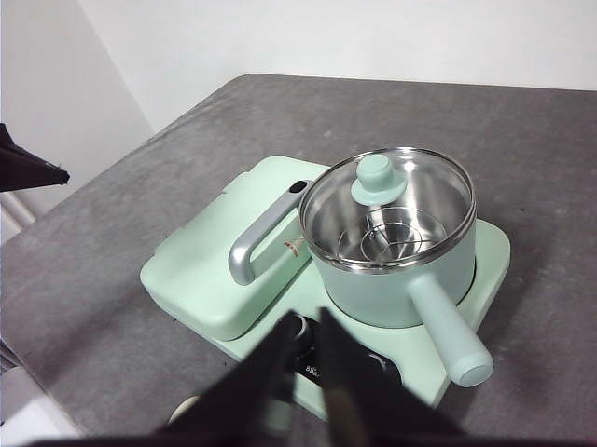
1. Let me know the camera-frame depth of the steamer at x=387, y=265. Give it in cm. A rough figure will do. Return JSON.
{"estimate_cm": 33}
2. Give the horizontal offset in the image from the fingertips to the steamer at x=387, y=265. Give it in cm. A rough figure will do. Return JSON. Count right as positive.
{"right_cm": 6}
